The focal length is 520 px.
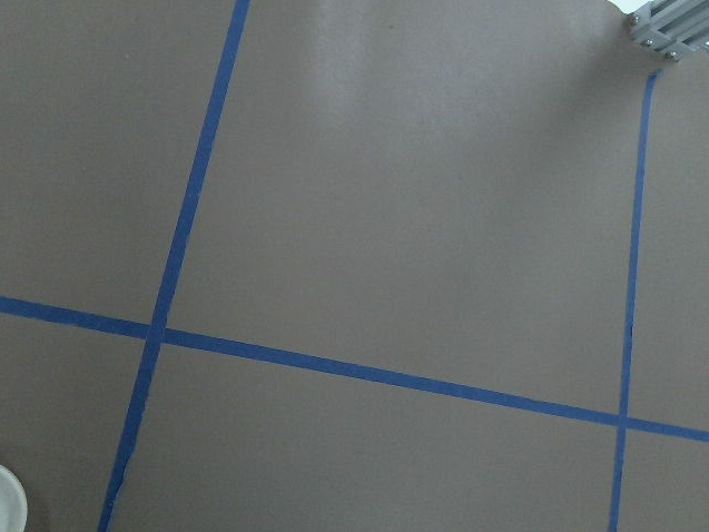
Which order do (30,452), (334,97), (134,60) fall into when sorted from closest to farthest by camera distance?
(30,452) < (134,60) < (334,97)

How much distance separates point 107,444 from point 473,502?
10.64 inches

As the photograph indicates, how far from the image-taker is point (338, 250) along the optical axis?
39.3 centimetres

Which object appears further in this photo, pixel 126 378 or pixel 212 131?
pixel 212 131

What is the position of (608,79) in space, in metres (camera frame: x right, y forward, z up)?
(0.248, 0.507, 0.183)

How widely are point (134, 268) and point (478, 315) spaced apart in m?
0.264

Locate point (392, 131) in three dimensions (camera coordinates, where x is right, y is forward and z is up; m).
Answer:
(0.031, 0.422, 0.109)

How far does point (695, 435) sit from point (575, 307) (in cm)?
17.8

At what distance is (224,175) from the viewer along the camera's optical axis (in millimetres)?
372

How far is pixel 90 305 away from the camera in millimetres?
334

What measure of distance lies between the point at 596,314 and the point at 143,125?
40.4 cm

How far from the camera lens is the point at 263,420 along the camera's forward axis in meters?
0.359

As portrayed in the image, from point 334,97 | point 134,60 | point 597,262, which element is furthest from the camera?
point 597,262

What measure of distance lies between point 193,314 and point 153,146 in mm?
120

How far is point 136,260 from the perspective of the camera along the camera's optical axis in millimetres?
346

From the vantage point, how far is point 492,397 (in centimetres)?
42.0

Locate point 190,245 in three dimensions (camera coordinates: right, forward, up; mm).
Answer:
(-113, 359, 14)

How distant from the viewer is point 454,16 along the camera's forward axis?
457mm

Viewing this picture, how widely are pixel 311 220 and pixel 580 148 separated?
0.893 feet

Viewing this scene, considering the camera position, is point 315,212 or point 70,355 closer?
point 70,355

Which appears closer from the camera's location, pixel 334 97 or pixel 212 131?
pixel 212 131

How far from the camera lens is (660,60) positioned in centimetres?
53.3

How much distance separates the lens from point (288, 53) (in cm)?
40.1
